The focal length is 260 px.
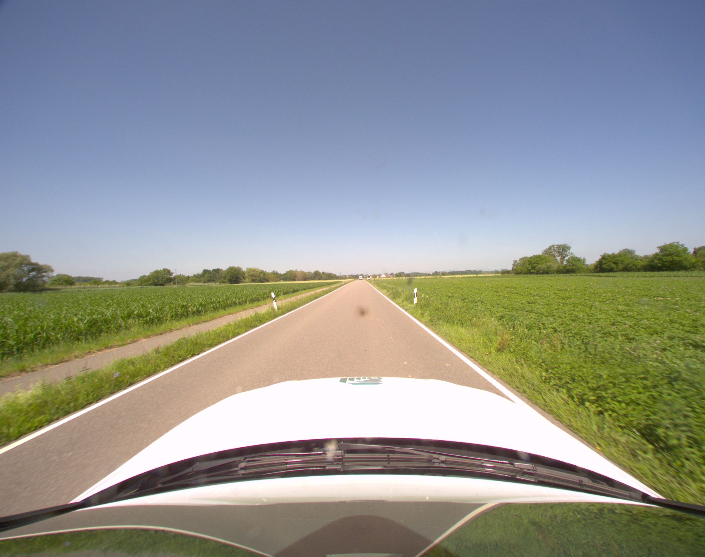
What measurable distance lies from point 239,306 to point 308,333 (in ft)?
41.5

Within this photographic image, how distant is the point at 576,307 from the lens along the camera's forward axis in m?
10.4

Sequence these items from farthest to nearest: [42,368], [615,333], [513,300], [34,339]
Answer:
[513,300], [34,339], [42,368], [615,333]

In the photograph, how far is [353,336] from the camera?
268 inches

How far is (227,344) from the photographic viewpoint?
22.0ft

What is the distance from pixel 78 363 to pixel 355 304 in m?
11.1

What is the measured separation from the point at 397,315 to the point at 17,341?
11702 mm

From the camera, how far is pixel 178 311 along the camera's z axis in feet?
42.6

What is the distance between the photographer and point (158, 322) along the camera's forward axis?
11.8m

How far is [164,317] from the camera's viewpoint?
471 inches

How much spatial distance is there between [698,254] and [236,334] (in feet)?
376

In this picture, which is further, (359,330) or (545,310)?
(545,310)

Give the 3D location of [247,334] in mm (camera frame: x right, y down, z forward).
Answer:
(-3316, 1726, 7953)

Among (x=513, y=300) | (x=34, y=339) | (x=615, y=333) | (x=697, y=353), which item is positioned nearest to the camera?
(x=697, y=353)

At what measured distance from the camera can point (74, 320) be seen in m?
10.0

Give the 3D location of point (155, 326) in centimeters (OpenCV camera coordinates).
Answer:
(-867, 210, 1131)

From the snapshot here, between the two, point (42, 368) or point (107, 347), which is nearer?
point (42, 368)

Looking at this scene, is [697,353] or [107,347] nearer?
[697,353]

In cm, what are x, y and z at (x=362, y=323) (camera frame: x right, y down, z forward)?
(17, 152, 870)

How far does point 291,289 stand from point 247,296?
11.1 meters

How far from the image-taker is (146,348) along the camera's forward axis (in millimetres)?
7827

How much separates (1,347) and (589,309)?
1786 cm

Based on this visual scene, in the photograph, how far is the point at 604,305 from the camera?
413 inches
